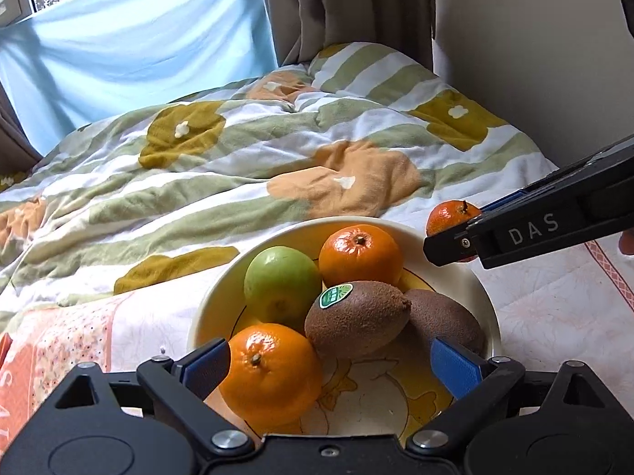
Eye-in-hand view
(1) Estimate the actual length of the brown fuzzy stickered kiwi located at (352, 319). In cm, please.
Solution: close to 6.2 centimeters
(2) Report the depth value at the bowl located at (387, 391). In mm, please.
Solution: 205 millimeters, roughly.
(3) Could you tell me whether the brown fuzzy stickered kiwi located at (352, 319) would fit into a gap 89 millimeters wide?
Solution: Yes.
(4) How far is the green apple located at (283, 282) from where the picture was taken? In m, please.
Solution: Depth: 0.214 meters.
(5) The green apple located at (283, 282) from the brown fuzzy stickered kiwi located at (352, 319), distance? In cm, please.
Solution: Just about 5.5 centimeters.
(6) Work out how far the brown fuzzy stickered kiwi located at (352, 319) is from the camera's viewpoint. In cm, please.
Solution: 18.3 centimeters or so.
